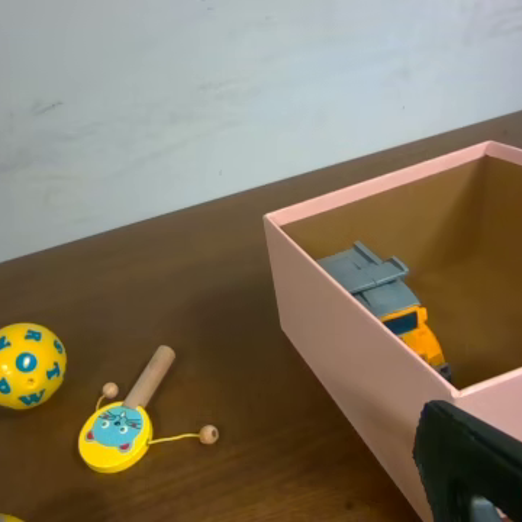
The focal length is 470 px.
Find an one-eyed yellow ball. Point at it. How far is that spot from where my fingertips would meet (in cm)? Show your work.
Where the fingertips would meet: pixel (192, 429), depth ≈ 9.5 cm
One-eyed yellow ball: pixel (23, 354), depth ≈ 33.1 cm
Ahead = object depth − fingertip depth = 33.1 − 9.5 = 23.6 cm
Right of the fingertips ≈ -12.1 cm
Down from the fingertips ≈ 3.1 cm
Distance = √(ahead² + right² + down²) = √(23.6² + (-12.1)² + 3.1²) = 26.7 cm
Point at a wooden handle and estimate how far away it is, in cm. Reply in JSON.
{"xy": [152, 376], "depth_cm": 34.6}
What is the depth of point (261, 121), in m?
0.600
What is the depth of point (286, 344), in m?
0.364
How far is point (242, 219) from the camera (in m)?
0.564
